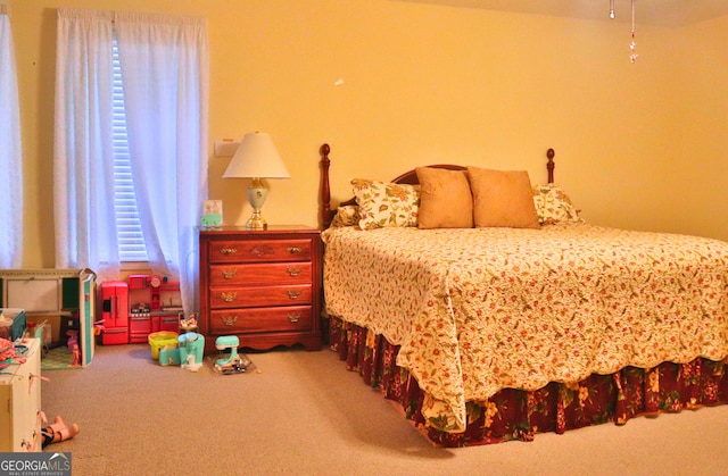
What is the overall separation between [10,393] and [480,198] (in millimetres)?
2953

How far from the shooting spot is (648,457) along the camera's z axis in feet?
8.17

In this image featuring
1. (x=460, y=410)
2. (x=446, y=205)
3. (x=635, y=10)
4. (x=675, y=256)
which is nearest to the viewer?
(x=460, y=410)

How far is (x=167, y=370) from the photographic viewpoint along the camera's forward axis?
3.59 metres

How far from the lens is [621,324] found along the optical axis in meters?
2.82

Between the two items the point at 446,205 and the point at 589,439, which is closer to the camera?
the point at 589,439

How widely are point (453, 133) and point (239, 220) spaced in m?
1.63

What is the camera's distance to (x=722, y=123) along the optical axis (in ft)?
16.6

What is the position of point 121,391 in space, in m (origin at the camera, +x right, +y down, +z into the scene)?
(-1.16, 0.73, 3.21)

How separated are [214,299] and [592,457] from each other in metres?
2.23

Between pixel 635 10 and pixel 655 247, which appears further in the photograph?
pixel 635 10

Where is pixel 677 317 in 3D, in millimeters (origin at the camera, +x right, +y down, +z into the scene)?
(1368, 348, 2932)

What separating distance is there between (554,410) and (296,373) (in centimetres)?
140

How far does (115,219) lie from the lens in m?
4.09

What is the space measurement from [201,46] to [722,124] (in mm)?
3834

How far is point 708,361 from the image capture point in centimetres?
305

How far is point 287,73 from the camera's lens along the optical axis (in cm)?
438

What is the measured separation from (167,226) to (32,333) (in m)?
0.97

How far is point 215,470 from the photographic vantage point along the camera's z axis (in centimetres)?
233

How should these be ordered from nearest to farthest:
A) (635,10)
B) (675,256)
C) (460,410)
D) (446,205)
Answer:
(460,410)
(675,256)
(446,205)
(635,10)

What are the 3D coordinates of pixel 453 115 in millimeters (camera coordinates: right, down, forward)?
(634, -872, 4766)

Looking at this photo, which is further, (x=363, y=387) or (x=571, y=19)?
(x=571, y=19)

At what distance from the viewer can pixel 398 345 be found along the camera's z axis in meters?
2.94
